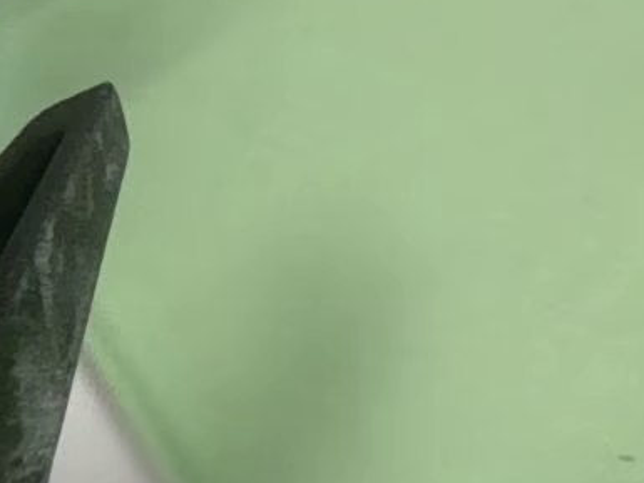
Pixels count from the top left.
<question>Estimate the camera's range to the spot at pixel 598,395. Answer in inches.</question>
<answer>9.9</answer>
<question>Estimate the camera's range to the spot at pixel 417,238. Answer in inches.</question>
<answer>10.3</answer>
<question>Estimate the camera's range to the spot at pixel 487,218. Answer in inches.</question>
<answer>10.3</answer>
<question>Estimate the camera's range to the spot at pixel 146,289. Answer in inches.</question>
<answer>10.5</answer>
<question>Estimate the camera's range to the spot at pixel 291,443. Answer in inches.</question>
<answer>10.1</answer>
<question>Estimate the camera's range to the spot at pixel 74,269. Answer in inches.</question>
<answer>4.3</answer>
